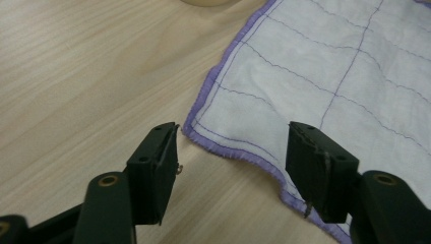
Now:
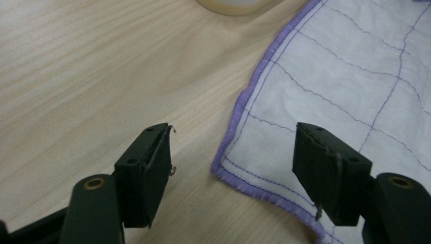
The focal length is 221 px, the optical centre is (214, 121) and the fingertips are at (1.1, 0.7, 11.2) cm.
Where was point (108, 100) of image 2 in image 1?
[95, 80]
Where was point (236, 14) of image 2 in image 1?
[210, 5]
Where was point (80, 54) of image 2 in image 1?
[71, 43]
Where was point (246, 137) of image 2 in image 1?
[216, 105]
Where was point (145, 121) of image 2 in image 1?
[127, 96]
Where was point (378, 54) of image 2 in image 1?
[343, 32]
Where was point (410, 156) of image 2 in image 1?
[370, 117]
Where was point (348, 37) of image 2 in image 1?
[314, 19]
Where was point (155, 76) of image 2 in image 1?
[136, 59]
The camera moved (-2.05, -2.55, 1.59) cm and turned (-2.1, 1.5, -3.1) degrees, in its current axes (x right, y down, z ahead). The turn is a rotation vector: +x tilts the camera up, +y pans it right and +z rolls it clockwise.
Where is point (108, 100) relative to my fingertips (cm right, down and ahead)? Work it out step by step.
In image 1: (95, 80)
Lens distortion: small
Without the rotation = (95, 80) rotated by (2.1, -1.5, 3.1) degrees = (89, 64)
Shift in y = 64 - 100 = -36 px
Pixels from centre = 64 - 121 = -57 px
Depth = (focal length * move down - pixels from centre * move ahead) / shift = (221 * (-2.55) - (-57) * 1.59) / (-36) = (-563.55 - (-90.63)) / (-36) = -472.92 / (-36) = 13.1 cm
Right of the camera = (x - centre x) * depth / focal length = (108 - 214) * 13.1 / 221 = -6.3 cm
Down from the camera = (y - centre y) * depth / focal length = (100 - 121) * 13.1 / 221 = -1.2 cm
Offset = (right, down, depth) - fingertips = (-6.3, -1.2, 13.1) - (1.1, 0.7, 11.2) = (-7.4, -1.9, 1.9) cm
Between the fingers? no
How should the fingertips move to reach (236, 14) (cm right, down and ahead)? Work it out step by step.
In image 1: (210, 5)
Lens distortion: small
Without the rotation = (210, 5) rotated by (2.1, -1.5, 3.1) degrees = (211, -6)
Shift in x = 211 - 236 = -25 px
Pixels from centre = 211 - 214 = -3 px
Depth = (focal length * move right - pixels from centre * move ahead) / shift = (221 * (-2.05) - (-3) * 1.59) / (-25) = (-453.05 - (-4.77)) / (-25) = -448.28 / (-25) = 17.9 cm
Right of the camera = (x - centre x) * depth / focal length = (236 - 214) * 17.9 / 221 = 1.8 cm
Down from the camera = (y - centre y) * depth / focal length = (14 - 121) * 17.9 / 221 = -8.7 cm
Offset = (right, down, depth) - fingertips = (1.8, -8.7, 17.9) - (1.1, 0.7, 11.2) = (0.7, -9.4, 6.7) cm
Between the fingers? no
